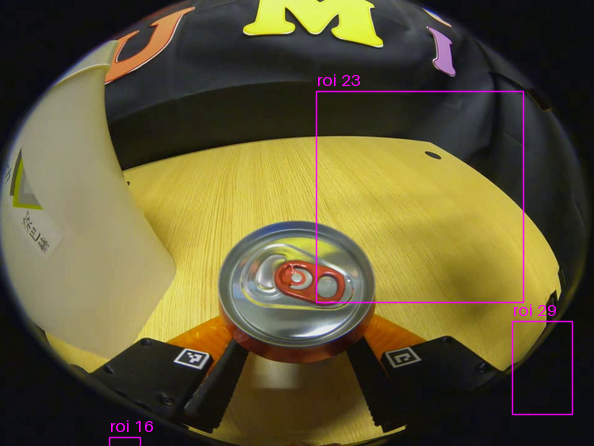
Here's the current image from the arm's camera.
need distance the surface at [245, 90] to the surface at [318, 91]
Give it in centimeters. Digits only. 16.4
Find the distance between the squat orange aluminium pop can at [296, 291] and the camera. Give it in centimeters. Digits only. 8.1
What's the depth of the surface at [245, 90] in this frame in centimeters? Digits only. 32.0
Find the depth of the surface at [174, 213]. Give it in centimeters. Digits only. 24.7
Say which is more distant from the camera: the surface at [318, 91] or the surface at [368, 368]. surface at [318, 91]
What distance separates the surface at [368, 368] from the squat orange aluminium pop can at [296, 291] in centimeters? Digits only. 5.6
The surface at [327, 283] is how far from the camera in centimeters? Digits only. 8.3
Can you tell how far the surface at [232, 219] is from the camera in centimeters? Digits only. 23.3
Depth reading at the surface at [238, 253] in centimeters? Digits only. 9.0
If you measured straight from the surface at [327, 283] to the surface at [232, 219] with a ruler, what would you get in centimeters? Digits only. 17.9
